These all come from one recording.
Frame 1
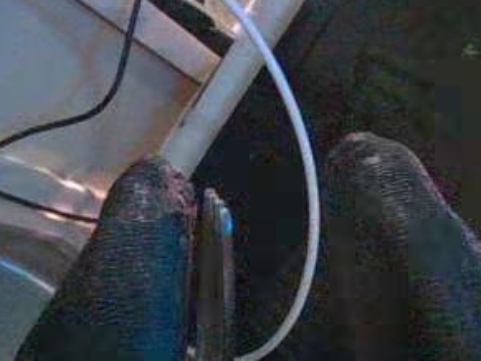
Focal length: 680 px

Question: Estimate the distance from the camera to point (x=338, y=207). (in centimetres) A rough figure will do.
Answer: 9 centimeters

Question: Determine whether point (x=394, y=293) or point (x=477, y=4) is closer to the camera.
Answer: point (x=394, y=293)

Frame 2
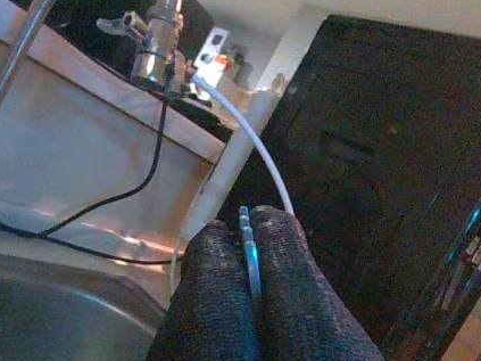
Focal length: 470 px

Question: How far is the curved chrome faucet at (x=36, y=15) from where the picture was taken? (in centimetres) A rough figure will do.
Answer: 40 centimeters

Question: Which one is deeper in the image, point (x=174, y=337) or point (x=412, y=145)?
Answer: point (x=412, y=145)

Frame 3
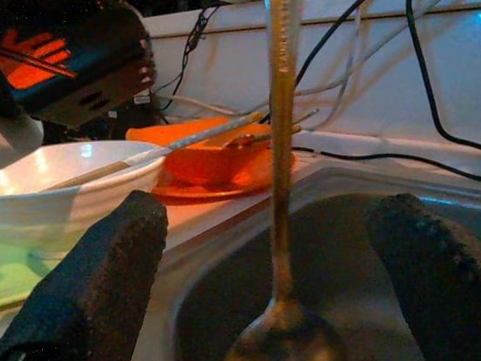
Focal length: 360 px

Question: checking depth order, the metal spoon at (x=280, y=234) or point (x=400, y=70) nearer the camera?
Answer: the metal spoon at (x=280, y=234)

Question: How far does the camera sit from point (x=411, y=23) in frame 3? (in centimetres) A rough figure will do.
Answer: 35 centimeters

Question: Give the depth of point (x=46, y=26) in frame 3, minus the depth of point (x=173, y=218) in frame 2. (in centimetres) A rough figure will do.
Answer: -59 centimeters

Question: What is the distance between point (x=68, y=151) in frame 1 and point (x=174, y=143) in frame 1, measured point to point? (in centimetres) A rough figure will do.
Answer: 11 centimeters

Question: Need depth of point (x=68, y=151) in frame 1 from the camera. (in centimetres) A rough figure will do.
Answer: 64 centimeters

